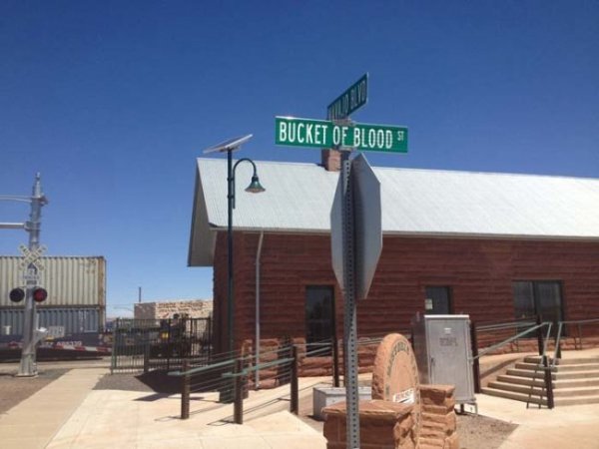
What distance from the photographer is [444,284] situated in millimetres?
16703

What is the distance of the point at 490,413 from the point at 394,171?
1134 cm

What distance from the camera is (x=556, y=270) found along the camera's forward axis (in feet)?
58.2

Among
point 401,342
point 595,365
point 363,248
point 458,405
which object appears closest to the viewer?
point 363,248

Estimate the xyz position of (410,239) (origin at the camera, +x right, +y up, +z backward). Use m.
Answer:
(3.15, -0.44, -16.59)

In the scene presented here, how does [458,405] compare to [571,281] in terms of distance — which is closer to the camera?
[458,405]

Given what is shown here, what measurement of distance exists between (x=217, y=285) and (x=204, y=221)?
3306mm

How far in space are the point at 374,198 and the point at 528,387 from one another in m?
10.4

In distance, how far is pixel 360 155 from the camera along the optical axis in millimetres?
4242

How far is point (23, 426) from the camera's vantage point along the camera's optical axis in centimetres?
1033

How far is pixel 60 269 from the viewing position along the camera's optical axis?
3209cm

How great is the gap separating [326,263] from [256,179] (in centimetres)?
381

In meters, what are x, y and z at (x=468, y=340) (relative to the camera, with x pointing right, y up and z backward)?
(3.17, -2.18, -11.01)

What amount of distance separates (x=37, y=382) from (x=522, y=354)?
1404cm

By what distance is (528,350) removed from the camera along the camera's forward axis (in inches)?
669

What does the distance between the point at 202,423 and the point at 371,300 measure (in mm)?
6879

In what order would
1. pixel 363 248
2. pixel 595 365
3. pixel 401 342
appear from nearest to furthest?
pixel 363 248 → pixel 401 342 → pixel 595 365

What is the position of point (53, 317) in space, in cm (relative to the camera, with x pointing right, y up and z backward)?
(-1311, -497, -3127)

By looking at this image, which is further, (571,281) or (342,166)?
(571,281)

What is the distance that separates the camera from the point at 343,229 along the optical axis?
4090 millimetres

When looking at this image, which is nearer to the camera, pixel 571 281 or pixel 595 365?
pixel 595 365

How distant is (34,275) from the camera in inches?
816

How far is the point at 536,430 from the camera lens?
9.33 m
